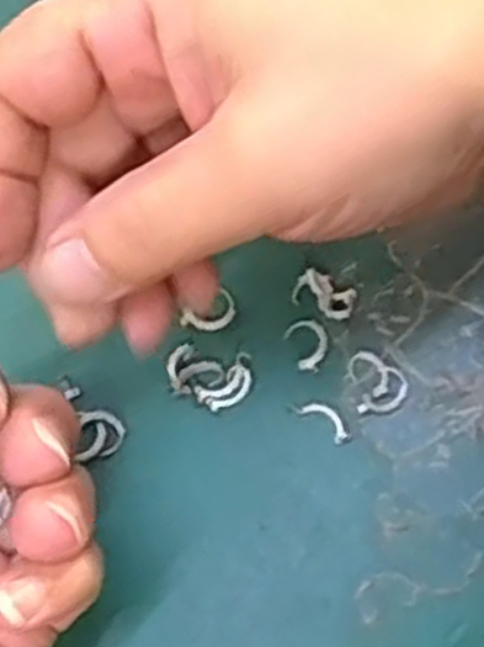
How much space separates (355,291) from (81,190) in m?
0.081

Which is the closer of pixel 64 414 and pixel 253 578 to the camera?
pixel 64 414

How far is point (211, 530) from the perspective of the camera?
0.243m

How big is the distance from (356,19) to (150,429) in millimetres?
122

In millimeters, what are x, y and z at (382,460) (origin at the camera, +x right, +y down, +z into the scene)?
(36, 35, 246)

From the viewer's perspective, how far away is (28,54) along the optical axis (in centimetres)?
18.9

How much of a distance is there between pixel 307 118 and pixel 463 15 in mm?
38

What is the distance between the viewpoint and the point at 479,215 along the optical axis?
265 millimetres

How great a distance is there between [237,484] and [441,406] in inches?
2.22

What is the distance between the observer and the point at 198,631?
0.236 meters

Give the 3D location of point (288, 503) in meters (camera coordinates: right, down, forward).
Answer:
(0.012, 0.045, 0.243)

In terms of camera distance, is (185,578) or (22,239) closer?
(22,239)

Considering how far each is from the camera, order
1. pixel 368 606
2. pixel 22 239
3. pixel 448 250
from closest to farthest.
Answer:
pixel 22 239
pixel 368 606
pixel 448 250

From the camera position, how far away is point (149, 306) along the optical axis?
0.221 metres

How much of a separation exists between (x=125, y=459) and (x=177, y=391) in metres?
0.022

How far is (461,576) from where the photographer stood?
0.235m

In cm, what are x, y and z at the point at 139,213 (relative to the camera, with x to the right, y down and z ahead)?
(-1.9, -2.1, 18.9)

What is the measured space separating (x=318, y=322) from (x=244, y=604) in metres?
0.075

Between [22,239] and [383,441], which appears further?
[383,441]

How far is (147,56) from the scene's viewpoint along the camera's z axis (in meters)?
0.187

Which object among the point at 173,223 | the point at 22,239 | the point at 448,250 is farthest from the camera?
the point at 448,250

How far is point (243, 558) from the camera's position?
240 millimetres

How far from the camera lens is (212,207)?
0.596 ft
